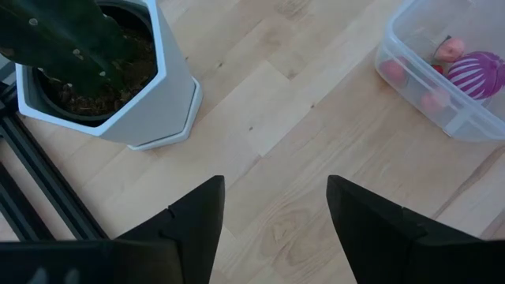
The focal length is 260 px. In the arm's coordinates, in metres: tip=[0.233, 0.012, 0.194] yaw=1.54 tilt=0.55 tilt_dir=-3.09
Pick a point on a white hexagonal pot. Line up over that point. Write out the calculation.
White hexagonal pot: at (151, 122)
Where the gripper would land: (272, 193)
Gap right in the image: about -0.119 m
Gap up in the image: about 0.069 m
Image right, in the arm's axes = (cos(yaw), sin(yaw)) = (cos(1.54), sin(1.54)) = (0.031, 1.000)
Image up, in the arm's axes = (-sin(yaw), cos(yaw)) = (-1.000, 0.031)
Move = gap right * image right + gap up * image up = -0.119 * (0.031, 1.000) + 0.069 * (-1.000, 0.031) = (-0.073, -0.117) m
Target = tip + move = (0.233, 0.012) + (-0.073, -0.117) = (0.160, -0.105) m
Distance to move = sqrt((-0.073)^2 + (-0.117)^2) = 0.138 m
Lined up already (within 0.02 m)? 0.138 >= 0.02, so no
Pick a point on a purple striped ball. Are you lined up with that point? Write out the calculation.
Purple striped ball: at (476, 74)
Where the gripper would land: (272, 193)
Gap right in the image: about 0.229 m
Gap up in the image: about 0.128 m
Image right, in the arm's axes = (cos(yaw), sin(yaw)) = (cos(1.54), sin(1.54)) = (0.031, 1.000)
Image up, in the arm's axes = (-sin(yaw), cos(yaw)) = (-1.000, 0.031)
Move = gap right * image right + gap up * image up = 0.229 * (0.031, 1.000) + 0.128 * (-1.000, 0.031) = (-0.121, 0.233) m
Target = tip + move = (0.233, 0.012) + (-0.121, 0.233) = (0.112, 0.245) m
Distance to move = sqrt((-0.121)^2 + 0.233^2) = 0.263 m
Lined up (within 0.02 m)? 0.263 >= 0.02, so no
